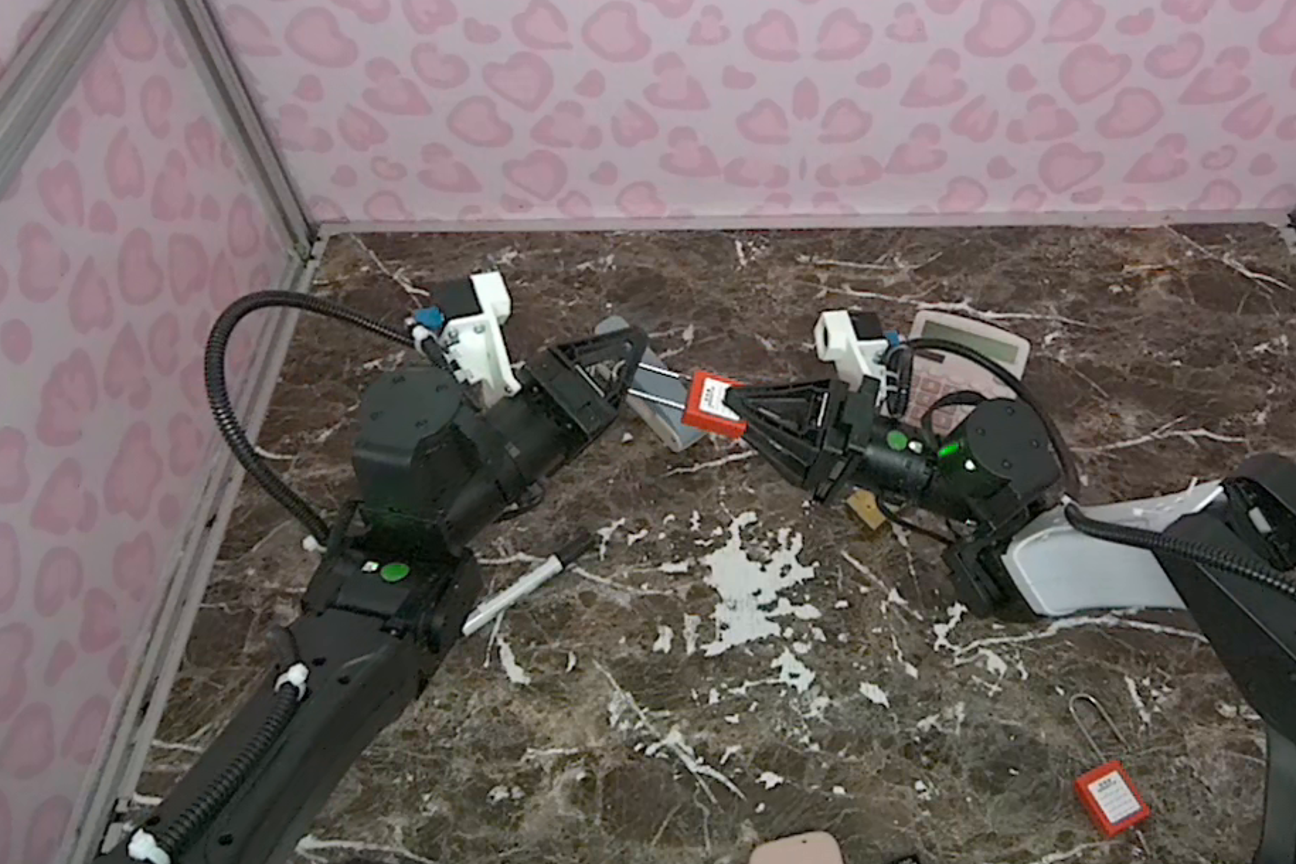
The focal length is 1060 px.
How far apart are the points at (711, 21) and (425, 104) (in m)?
0.326
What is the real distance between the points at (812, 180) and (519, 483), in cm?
65.3
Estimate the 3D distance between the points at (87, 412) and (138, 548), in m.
0.149
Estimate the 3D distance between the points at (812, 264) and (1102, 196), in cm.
36.2
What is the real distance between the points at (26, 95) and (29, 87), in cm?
1.0
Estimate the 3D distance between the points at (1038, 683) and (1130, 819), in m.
0.121
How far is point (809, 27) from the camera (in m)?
1.075
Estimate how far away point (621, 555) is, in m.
0.969
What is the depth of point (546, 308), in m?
1.156
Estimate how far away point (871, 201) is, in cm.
125.5
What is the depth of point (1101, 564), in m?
0.644
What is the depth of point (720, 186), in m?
1.225
